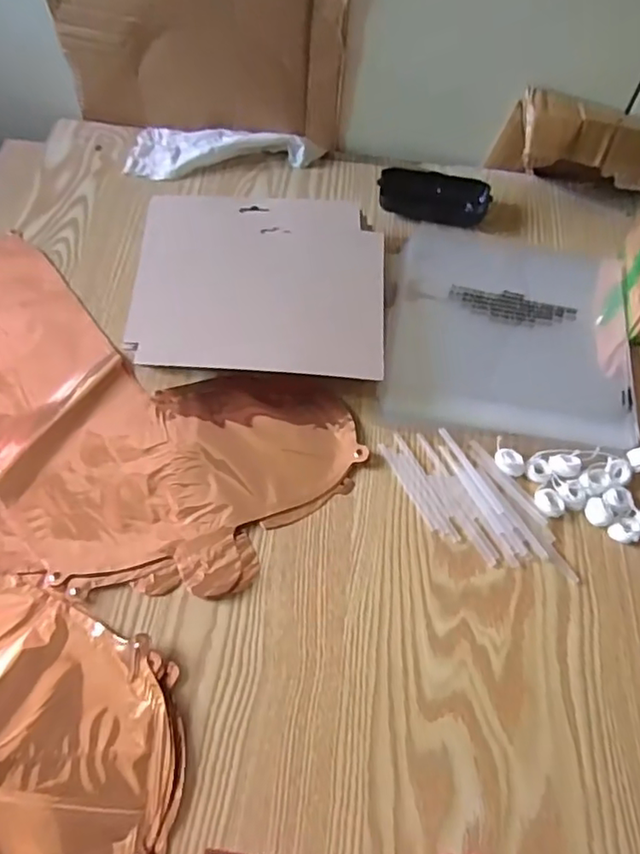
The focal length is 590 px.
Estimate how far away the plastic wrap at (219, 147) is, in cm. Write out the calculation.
Edge pixels: (129, 152), (322, 156)
Actual size ≈ 20.3 cm
Size in pixels = √((322 - 129)² + (156 - 152)²) = 193 px
Distance = focal length × actual size / size in pixels = 590 × 20.3 / 193 = 62.1 cm
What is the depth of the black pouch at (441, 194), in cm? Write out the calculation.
Edge pixels: (377, 184), (492, 201)
Actual size ≈ 11.9 cm
Size in pixels = √((492 - 377)² + (201 - 184)²) = 116 px
Distance = focal length × actual size / size in pixels = 590 × 11.9 / 116 = 60.5 cm
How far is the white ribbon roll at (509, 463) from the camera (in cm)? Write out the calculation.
Edge pixels: (495, 463), (525, 463)
Actual size ≈ 2.3 cm
Size in pixels = 525 - 495 = 30 px
Distance = focal length × actual size / size in pixels = 590 × 2.3 / 30 = 45.2 cm
